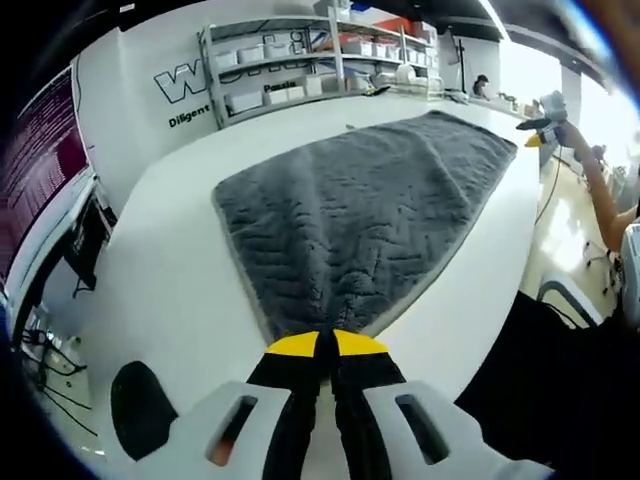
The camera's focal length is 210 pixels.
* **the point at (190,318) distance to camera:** 14.0 cm.
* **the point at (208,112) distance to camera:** 194.7 cm.
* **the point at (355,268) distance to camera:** 15.7 cm.
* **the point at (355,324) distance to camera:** 12.6 cm.
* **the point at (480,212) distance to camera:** 19.2 cm.
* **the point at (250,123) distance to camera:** 82.4 cm.
